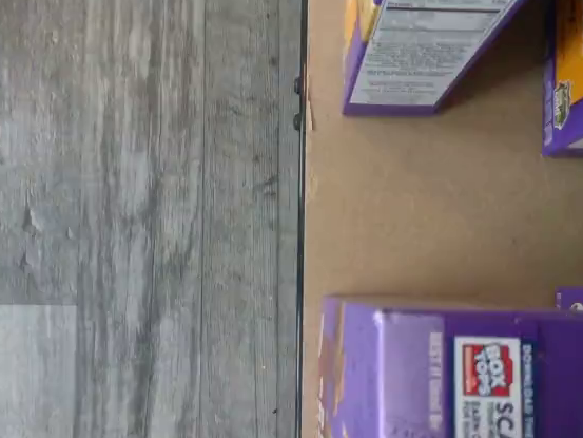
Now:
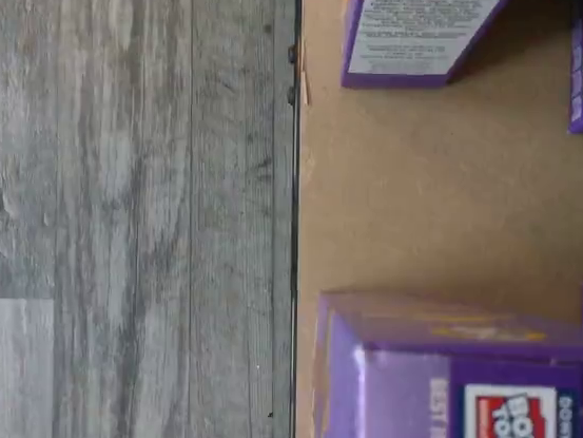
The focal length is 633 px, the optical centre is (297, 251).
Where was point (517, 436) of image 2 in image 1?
[492, 373]
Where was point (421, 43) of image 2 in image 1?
[413, 80]
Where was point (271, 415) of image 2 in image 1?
[276, 411]
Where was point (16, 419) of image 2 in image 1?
[39, 417]
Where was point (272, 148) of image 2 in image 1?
[277, 168]
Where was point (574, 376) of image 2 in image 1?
[532, 330]
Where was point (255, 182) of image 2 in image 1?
[261, 198]
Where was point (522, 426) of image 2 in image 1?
[496, 366]
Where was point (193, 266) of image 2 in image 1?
[204, 275]
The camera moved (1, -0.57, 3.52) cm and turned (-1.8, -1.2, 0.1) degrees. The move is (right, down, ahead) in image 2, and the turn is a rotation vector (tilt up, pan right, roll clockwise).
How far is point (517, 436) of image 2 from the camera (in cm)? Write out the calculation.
In image 1: (492, 373)
Lens distortion: small
With the camera's turn undone = (492, 373) rotated by (1.8, 1.2, -0.1) degrees = (506, 353)
Parallax in y = 353 - 436 = -83 px
Pixels from centre = 353 - 251 = 102 px
Depth = (focal length × move down - pixels from centre × move ahead) / parallax = (633 × (-0.57) - 102 × 3.52) / (-83) = (-360.81 - 359.04) / (-83) = -719.85 / (-83) = 8.7 cm
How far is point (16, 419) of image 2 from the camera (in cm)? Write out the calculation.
In image 1: (39, 417)
Lens distortion: small
With the camera's turn undone = (39, 417) rotated by (1.8, 1.2, -0.1) degrees = (57, 395)
Parallax in x = 57 - 16 = 41 px
Pixels from centre = 57 - 297 = -240 px
Depth = (focal length × move right - pixels from centre × move ahead) / parallax = (633 × 1 - (-240) × 3.52) / 41 = (633 - (-844.8)) / 41 = 1477.8 / 41 = 36.0 cm
